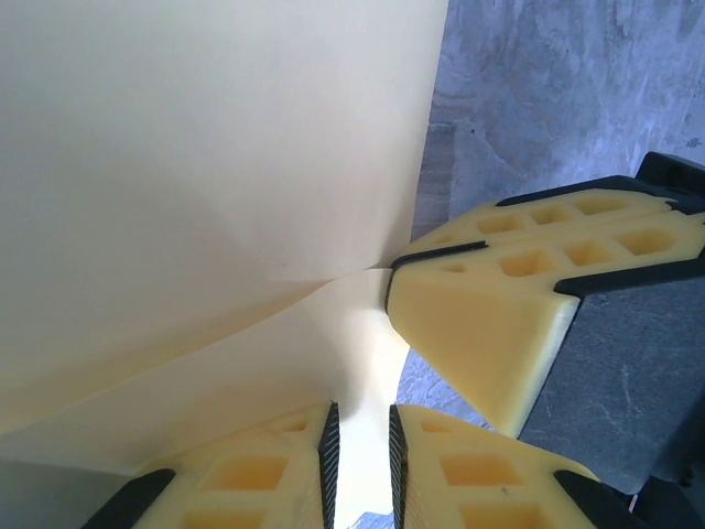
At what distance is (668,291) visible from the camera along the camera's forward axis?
72mm

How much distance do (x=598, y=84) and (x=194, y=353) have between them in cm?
20.1

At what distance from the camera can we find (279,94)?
6.6 centimetres

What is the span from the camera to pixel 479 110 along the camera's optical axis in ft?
0.377

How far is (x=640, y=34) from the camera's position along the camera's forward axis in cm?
21.5

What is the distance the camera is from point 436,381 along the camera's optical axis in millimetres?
155

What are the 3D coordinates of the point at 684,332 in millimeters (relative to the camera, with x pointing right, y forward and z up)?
(58, 76, -12)

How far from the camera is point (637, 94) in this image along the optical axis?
252 mm

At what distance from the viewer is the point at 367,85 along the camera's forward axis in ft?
0.261

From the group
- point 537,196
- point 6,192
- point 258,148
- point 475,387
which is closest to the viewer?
point 6,192

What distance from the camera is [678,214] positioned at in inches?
3.61

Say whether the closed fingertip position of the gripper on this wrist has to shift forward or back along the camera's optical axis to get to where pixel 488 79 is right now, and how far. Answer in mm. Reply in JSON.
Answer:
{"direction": "forward", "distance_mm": 20}

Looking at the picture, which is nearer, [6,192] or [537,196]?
[6,192]

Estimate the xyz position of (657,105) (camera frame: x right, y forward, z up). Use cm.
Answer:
(22.0, 31.4, 11.8)

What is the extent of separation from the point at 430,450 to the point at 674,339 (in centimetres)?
4.9

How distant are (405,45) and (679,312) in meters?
0.070

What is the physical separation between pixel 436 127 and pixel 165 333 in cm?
7.4

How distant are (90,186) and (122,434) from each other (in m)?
0.038

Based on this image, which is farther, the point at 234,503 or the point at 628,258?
the point at 628,258

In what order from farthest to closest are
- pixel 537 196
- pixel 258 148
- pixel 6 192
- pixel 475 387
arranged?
pixel 537 196, pixel 475 387, pixel 258 148, pixel 6 192

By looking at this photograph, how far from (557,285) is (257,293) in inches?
2.10

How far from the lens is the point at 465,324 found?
8.7 cm

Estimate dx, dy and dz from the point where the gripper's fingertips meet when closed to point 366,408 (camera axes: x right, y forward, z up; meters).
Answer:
(0.001, 0.024, -0.004)

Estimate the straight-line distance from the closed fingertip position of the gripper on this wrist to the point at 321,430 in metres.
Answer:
0.020

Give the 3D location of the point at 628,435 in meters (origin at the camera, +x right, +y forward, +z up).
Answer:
(0.055, 0.087, -0.035)

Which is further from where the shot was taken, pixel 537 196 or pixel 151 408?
pixel 537 196

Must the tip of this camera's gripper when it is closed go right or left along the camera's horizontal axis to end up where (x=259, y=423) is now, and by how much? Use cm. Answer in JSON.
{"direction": "left", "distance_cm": 1.9}
